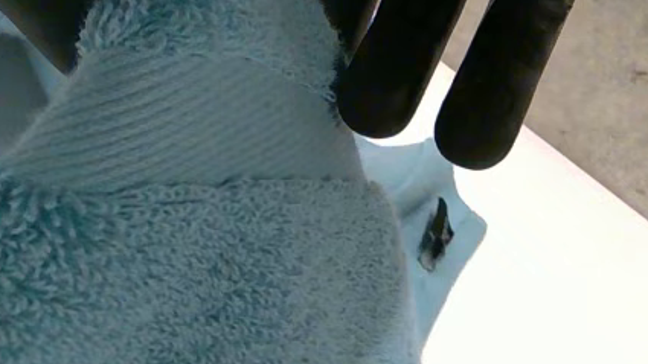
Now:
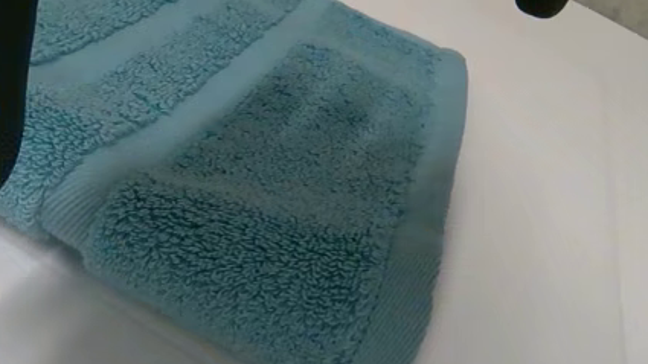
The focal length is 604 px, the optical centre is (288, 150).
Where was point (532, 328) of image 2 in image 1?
out of view
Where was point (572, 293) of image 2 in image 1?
out of view
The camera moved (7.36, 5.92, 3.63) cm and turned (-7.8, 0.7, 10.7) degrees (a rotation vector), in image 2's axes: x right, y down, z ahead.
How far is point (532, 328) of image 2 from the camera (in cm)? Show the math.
Match in image 1: out of view, so can't triangulate
Depth by eye ≈ 20.9 cm
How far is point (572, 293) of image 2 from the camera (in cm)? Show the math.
Match in image 1: out of view, so can't triangulate
Depth by eye ≈ 23.3 cm
